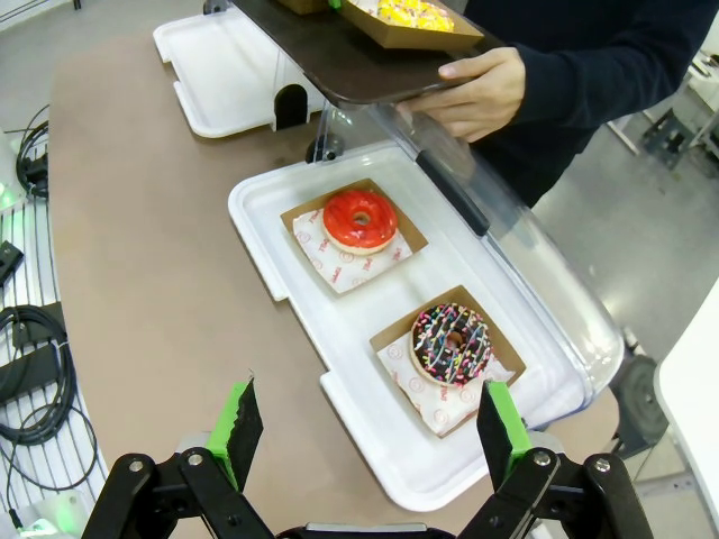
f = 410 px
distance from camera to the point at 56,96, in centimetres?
around 59.9 centimetres
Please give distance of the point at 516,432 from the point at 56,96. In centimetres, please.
around 92.2 centimetres
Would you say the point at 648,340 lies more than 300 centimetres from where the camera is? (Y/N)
N
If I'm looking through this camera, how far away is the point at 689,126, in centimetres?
around 250.7 centimetres
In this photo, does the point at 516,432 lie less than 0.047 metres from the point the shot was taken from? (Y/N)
N
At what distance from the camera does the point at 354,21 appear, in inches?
around 14.9 inches
